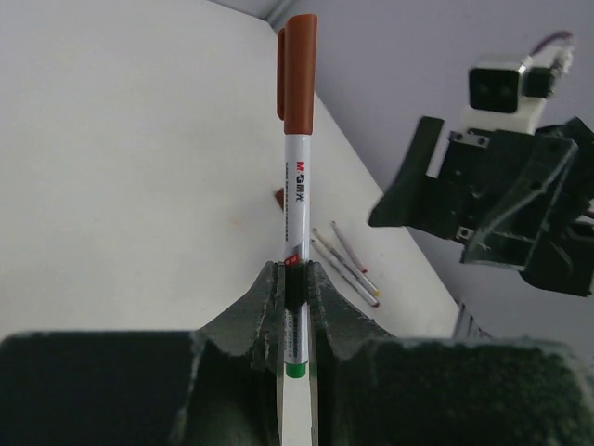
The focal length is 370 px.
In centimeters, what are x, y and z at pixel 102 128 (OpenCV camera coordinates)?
(-17.5, -8.8, 32.4)

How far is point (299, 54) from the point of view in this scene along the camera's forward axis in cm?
12.5

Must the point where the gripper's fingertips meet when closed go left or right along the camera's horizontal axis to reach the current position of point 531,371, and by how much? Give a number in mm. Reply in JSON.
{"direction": "right", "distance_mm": 20}

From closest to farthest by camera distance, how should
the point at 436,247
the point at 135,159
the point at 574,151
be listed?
the point at 574,151 → the point at 135,159 → the point at 436,247

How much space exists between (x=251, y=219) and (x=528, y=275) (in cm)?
29.0

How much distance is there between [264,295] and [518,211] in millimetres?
247

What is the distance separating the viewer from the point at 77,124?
30.7cm

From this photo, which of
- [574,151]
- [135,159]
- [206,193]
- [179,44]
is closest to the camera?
[574,151]

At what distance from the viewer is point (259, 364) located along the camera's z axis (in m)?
0.06

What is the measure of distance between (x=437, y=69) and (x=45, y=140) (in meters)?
0.63

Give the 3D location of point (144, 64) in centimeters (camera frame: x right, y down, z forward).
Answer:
(-17.3, -18.3, 40.8)

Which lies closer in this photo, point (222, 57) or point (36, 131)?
point (36, 131)

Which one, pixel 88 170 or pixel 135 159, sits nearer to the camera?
pixel 88 170

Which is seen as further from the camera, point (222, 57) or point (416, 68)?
point (416, 68)

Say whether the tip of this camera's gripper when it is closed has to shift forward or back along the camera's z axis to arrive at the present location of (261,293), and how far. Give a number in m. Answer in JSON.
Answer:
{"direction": "back", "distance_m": 0.043}

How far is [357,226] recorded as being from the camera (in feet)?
1.90

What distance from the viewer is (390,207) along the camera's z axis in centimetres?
29.9

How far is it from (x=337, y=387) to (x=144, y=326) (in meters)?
0.25

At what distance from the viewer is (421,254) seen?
0.71 meters

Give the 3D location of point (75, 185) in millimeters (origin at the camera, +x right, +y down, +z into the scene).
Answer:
(-172, -32, 279)

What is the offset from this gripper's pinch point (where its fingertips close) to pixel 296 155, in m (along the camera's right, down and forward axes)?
(0.000, -0.044, -0.015)

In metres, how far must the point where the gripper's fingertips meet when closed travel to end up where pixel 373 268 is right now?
0.41

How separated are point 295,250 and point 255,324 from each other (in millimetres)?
59

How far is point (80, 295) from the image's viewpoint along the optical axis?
24.2 cm

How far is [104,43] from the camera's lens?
0.38 m

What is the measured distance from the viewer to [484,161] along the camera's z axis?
0.985 ft

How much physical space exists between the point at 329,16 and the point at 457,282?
0.60 meters
